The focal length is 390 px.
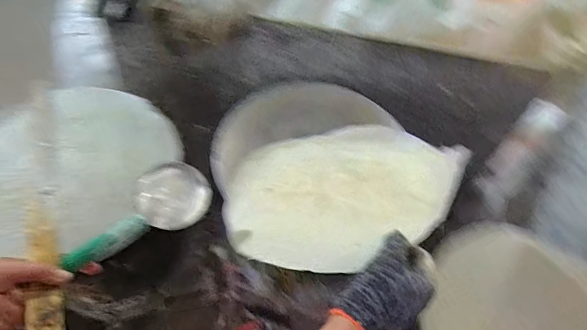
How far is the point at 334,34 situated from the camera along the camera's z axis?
37.95 inches

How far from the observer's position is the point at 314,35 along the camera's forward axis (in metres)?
0.969

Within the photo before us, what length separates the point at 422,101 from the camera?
3.597 feet

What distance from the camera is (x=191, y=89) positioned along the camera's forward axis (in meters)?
1.156

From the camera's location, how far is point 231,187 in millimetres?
673

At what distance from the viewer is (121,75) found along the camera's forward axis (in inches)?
44.51

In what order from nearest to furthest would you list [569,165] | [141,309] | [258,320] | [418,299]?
1. [418,299]
2. [141,309]
3. [569,165]
4. [258,320]

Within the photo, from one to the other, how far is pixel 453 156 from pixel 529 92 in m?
0.621

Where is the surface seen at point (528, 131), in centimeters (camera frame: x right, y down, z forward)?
(68.8, -9.8, 114.3)

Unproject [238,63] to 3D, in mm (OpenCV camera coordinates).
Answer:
(-153, -280, 1074)

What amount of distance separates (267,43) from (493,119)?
0.668 metres

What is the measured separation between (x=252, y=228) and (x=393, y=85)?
675 millimetres

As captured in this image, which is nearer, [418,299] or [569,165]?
[418,299]

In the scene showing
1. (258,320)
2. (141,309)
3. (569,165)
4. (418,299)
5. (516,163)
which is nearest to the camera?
(418,299)

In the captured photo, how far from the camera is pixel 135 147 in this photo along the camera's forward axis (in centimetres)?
75.9

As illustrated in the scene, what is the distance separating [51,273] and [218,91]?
0.836 m

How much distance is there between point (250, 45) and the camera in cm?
102.5

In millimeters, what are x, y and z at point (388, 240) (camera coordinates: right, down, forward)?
(107, 84, 438)

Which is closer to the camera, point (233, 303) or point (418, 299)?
point (418, 299)

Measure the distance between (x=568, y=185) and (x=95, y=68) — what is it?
1.383 metres

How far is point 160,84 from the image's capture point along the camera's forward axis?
114.5cm

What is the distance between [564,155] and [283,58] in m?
0.819

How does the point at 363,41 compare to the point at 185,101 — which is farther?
the point at 185,101
